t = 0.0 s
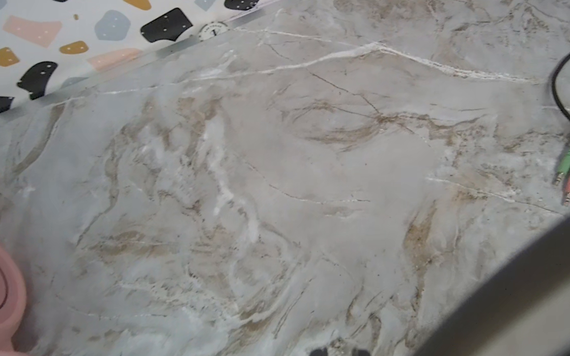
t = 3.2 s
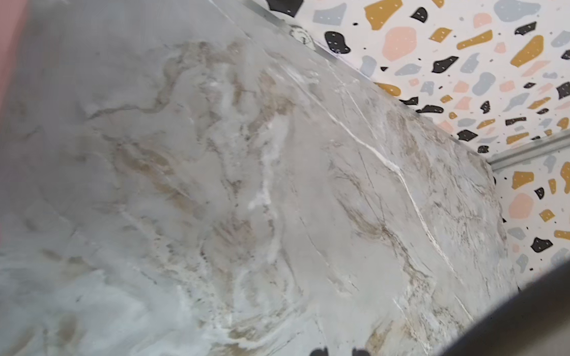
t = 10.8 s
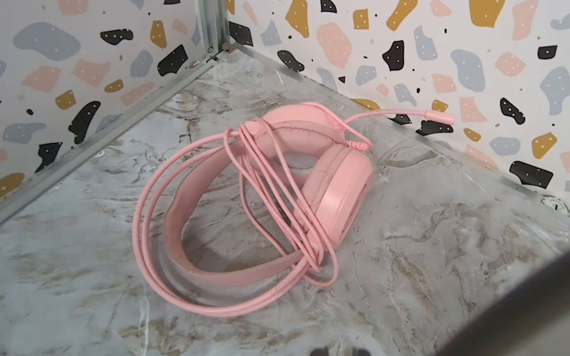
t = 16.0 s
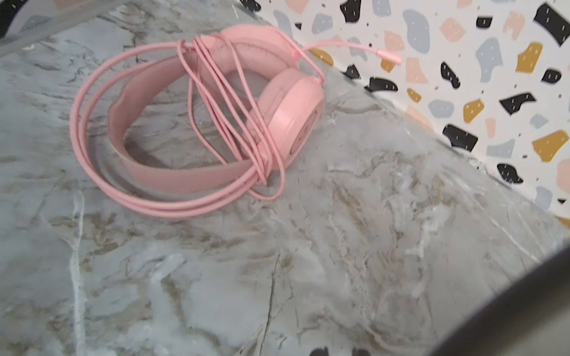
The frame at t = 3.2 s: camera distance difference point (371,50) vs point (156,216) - 22.1 cm
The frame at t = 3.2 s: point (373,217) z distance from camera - 40.9 cm
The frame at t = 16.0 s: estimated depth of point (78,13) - 51.0 cm
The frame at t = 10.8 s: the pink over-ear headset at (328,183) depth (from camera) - 29.6 cm
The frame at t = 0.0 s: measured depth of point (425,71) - 37.7 cm
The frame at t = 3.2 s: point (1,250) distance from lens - 20.9 cm
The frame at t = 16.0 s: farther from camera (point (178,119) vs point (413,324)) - Point (178,119)
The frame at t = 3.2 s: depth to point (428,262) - 46.1 cm
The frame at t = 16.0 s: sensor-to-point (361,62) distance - 52.9 cm
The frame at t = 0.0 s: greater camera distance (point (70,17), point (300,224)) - Point (70,17)
